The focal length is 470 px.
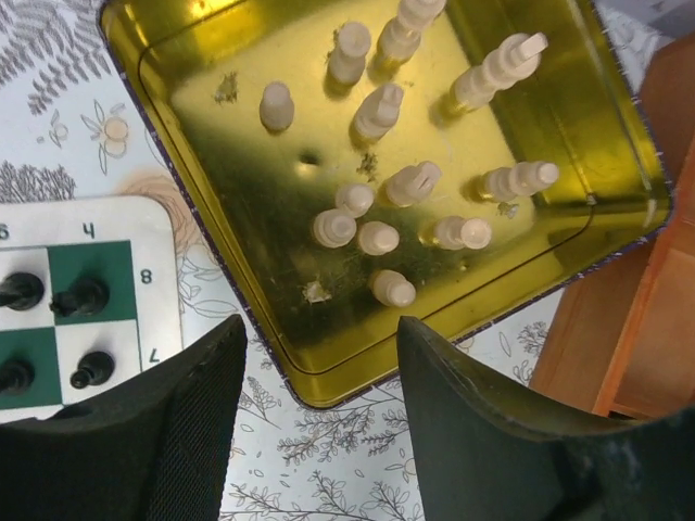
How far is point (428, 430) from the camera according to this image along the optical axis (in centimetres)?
10.5

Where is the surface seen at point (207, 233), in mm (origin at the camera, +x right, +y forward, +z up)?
(-50, 167, 10)

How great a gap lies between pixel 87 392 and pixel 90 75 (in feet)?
0.476

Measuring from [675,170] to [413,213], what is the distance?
0.370 feet

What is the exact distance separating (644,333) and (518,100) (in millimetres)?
138

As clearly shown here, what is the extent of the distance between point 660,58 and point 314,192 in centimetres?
18.8

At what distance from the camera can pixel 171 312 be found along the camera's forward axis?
0.215 metres

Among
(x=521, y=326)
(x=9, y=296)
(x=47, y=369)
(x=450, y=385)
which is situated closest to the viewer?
(x=450, y=385)

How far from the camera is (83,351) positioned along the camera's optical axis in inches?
8.27

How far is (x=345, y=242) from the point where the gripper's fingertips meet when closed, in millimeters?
67

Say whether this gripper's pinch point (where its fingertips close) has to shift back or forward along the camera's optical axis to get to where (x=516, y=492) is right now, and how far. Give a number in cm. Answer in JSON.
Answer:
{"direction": "back", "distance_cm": 9.0}

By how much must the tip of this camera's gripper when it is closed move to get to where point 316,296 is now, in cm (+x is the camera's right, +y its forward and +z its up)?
(-0.7, 7.7, 0.3)

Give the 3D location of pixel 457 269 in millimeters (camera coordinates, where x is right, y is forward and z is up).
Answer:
(54, 236, -5)

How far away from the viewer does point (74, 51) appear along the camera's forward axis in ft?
0.669

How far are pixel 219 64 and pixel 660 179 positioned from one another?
0.193 meters

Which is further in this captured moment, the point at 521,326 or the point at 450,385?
the point at 521,326

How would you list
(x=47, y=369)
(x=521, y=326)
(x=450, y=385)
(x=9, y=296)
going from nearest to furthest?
(x=450, y=385) < (x=9, y=296) < (x=47, y=369) < (x=521, y=326)

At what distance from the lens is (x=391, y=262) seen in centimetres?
23.1

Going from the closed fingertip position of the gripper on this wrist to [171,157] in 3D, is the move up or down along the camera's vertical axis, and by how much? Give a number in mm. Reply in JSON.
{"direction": "up", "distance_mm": 57}

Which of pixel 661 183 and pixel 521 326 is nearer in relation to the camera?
pixel 661 183

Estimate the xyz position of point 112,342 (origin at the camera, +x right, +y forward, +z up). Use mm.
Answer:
(-109, 212, -38)

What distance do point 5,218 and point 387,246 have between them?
0.171 meters

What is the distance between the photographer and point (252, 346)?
224 mm

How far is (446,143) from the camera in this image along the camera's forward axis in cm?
23.2

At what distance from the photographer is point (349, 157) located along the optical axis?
225 mm

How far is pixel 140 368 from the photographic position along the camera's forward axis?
21.4 cm
